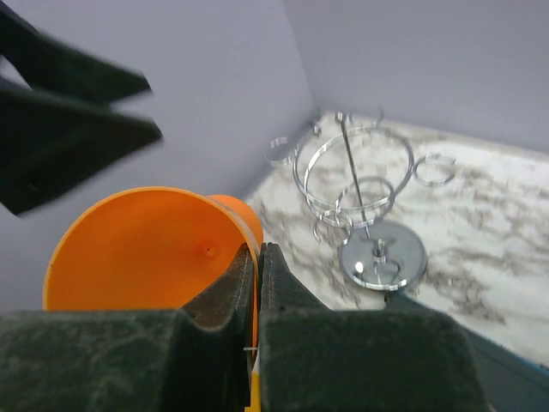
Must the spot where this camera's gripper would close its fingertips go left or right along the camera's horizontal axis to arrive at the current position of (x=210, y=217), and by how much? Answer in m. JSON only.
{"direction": "left", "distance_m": 0.027}

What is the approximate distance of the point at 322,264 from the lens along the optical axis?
2.062 ft

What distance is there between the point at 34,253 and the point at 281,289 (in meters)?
0.63

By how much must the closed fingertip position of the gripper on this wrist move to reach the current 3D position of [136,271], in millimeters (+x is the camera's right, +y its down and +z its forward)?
(-61, 11, 11)

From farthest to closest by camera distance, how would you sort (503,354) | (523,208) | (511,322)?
(523,208) → (511,322) → (503,354)

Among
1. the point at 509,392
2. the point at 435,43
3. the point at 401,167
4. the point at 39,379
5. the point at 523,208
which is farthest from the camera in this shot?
the point at 401,167

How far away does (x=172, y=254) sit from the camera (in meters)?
0.17

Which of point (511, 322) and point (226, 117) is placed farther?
point (226, 117)

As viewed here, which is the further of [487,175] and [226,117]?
[226,117]

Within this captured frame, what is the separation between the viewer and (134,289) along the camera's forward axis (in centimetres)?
15.8

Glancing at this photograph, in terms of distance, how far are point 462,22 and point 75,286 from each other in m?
0.67

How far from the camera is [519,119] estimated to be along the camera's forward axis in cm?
60.8

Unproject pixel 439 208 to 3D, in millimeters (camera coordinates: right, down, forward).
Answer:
(301, -1, 621)

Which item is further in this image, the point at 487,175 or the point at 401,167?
the point at 401,167

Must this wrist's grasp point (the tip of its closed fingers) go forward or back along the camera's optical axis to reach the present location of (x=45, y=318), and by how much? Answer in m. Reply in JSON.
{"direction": "back", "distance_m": 0.115}

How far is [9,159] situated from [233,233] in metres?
0.12

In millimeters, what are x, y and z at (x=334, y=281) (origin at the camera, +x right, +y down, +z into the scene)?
(103, 131, 598)

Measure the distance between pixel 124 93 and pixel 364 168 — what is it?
0.57 meters

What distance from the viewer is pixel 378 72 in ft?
2.41

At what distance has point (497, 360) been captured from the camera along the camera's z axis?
404 millimetres

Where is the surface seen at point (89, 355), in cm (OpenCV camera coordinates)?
(-1.8, 1.4, 3.2)

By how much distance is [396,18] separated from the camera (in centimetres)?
61.9

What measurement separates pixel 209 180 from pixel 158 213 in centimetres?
63.6

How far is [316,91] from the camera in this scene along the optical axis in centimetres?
90.8

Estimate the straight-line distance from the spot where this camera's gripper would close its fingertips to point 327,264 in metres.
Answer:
0.49

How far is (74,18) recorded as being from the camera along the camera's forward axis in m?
0.50

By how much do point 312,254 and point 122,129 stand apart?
1.660ft
